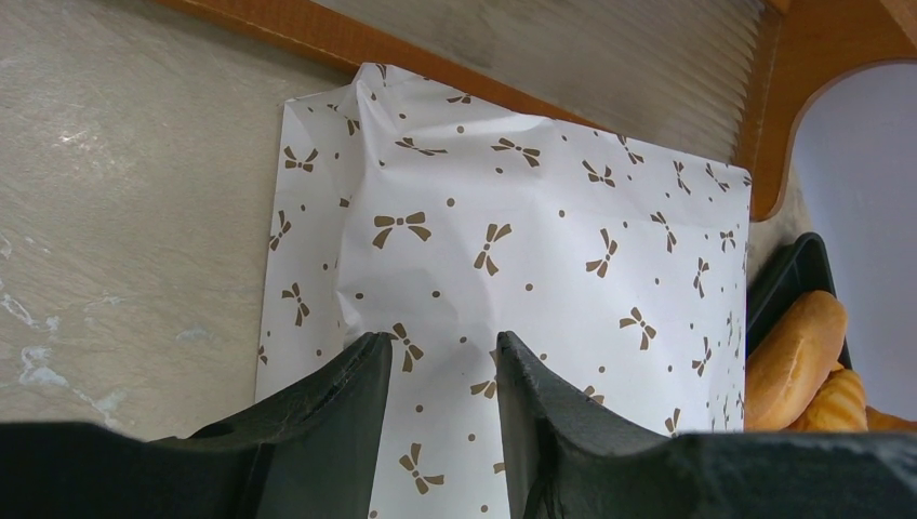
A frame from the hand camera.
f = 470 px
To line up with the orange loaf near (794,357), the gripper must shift right.
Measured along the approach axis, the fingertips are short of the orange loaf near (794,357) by 13.1 cm.
